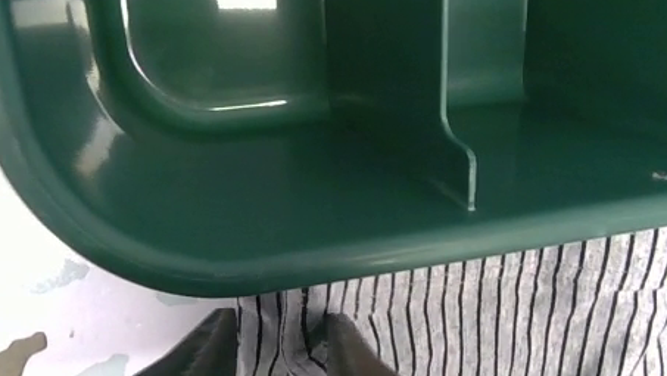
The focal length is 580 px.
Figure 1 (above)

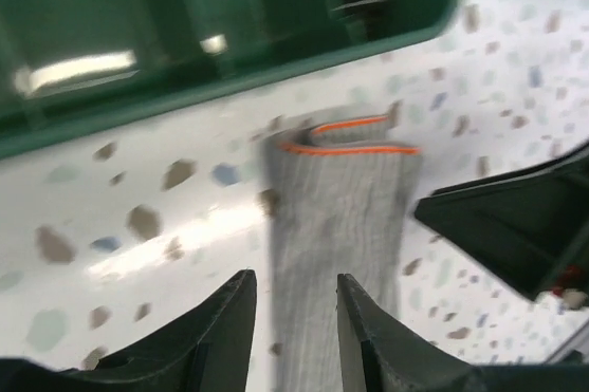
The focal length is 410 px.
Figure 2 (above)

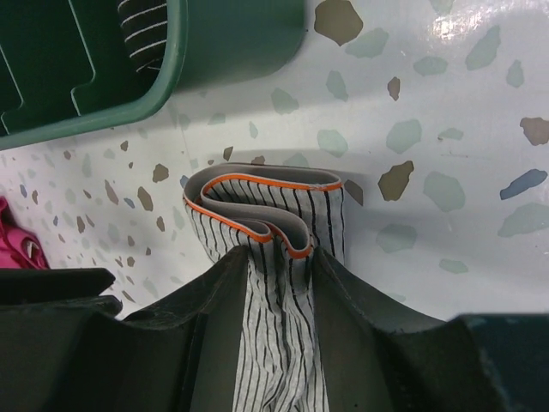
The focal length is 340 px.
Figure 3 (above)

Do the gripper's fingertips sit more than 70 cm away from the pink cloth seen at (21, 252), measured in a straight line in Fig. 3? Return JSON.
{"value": false}

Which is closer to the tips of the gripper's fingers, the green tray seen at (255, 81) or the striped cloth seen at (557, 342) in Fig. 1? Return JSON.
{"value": "green tray"}

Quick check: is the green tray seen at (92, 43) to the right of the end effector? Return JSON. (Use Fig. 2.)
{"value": false}

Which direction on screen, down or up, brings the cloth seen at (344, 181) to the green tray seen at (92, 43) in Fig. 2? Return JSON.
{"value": "up"}

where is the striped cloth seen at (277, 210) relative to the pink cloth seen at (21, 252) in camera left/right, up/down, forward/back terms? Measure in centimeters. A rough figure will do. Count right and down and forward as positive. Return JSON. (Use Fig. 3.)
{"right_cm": 28, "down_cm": -5, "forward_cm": -22}

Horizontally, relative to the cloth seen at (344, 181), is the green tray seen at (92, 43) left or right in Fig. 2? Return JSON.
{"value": "left"}

